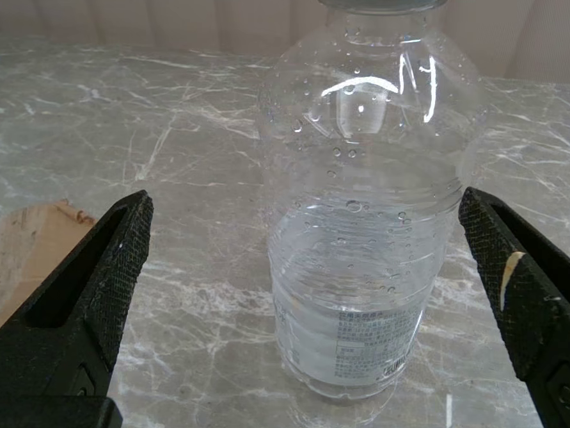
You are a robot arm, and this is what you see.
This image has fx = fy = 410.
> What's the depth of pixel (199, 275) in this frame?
The depth is 25.0cm.
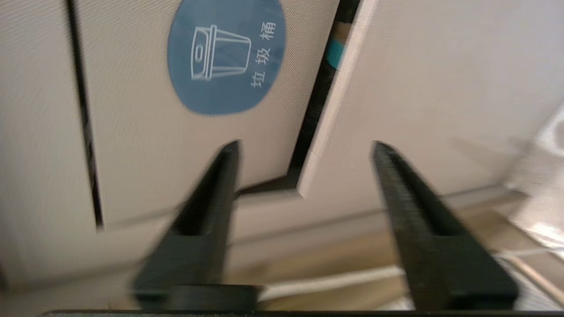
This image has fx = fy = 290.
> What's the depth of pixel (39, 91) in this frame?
The depth is 16.0cm.
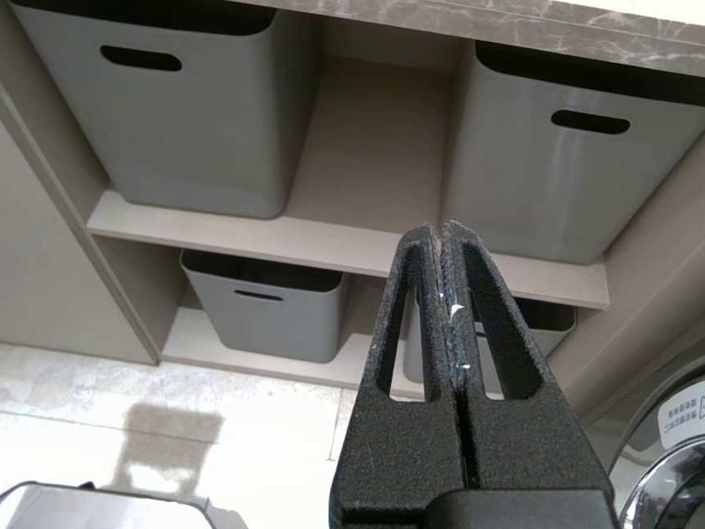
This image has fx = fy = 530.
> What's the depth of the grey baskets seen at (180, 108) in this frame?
The depth is 57.9cm.
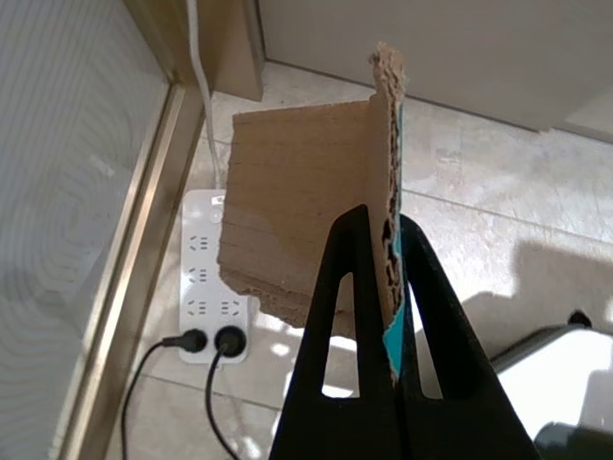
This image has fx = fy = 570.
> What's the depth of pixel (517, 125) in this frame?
The depth is 81.9cm.
